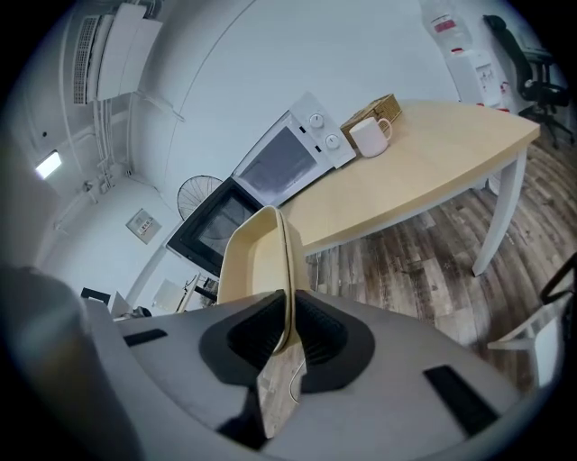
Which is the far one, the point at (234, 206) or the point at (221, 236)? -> It would be the point at (234, 206).
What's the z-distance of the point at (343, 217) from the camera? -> The depth is 29.2 cm.
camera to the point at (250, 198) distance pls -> Around 57.4 cm.
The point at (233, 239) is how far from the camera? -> That's 21.1 cm.
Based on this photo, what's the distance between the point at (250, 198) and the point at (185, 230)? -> Around 29.8 cm, point to point.
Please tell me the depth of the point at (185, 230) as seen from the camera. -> It's about 35.1 cm away.
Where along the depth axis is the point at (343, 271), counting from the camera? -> It's 106.1 cm away.
